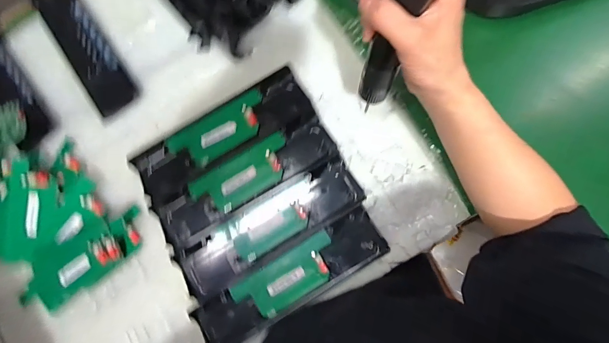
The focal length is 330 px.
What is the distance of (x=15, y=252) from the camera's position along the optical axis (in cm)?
42.4

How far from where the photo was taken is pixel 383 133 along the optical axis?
44.0 centimetres

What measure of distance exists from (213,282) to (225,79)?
26.7 cm

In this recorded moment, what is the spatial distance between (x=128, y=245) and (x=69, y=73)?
26.5 cm

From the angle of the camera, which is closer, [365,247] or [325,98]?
[365,247]

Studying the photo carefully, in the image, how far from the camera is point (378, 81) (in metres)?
0.337

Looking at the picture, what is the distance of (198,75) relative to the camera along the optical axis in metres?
0.458

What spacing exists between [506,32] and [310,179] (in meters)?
0.373

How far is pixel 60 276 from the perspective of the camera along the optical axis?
0.412 meters

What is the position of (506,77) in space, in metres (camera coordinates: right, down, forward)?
(0.319, -0.149, 0.522)

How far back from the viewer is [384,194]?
417mm

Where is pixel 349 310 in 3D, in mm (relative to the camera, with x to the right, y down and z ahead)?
(49, 151, 361)

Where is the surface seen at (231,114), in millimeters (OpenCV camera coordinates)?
(-97, -76, 442)

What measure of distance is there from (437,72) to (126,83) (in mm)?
416

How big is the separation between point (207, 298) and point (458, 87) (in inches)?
14.10

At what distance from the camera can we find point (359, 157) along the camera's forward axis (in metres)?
0.432

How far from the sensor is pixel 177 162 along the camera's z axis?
442mm

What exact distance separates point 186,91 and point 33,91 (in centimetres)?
22.5

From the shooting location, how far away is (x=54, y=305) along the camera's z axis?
0.423 m
